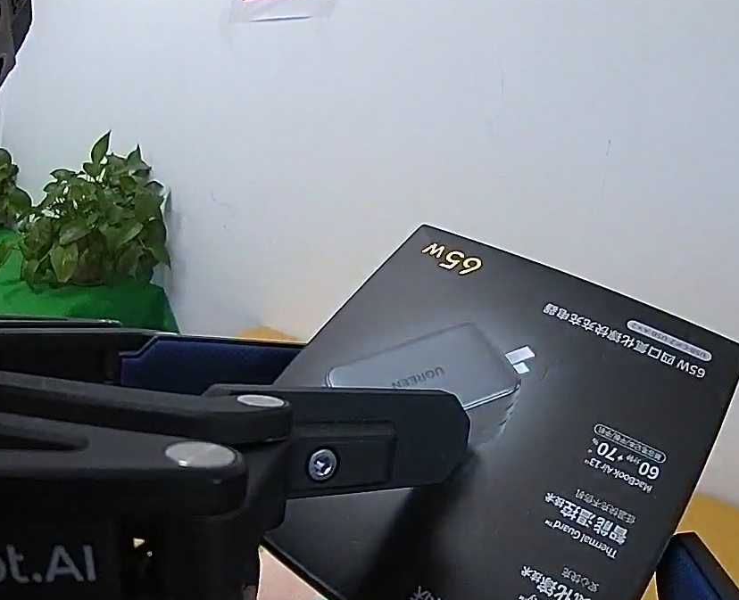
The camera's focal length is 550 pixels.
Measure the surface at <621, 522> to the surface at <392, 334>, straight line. about 68mm
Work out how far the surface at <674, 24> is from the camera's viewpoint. about 625mm
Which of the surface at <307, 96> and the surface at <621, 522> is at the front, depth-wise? the surface at <621, 522>
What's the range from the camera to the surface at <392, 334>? about 132mm
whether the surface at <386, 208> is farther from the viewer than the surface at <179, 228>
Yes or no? no
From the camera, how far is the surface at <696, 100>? about 635mm
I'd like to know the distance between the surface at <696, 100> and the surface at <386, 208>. about 520mm
